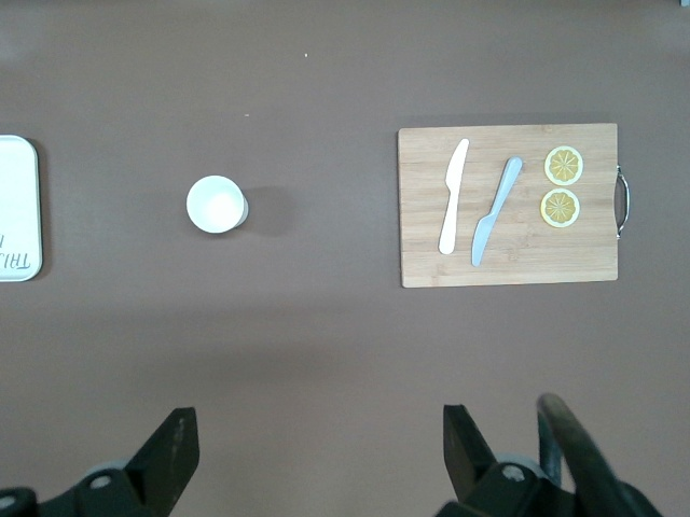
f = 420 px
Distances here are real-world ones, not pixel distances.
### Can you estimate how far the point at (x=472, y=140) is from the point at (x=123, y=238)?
21.7 inches.

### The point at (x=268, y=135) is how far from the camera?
24.9 inches.

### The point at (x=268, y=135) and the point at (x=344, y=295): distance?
10.6 inches.

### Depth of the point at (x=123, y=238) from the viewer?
25.1 inches.

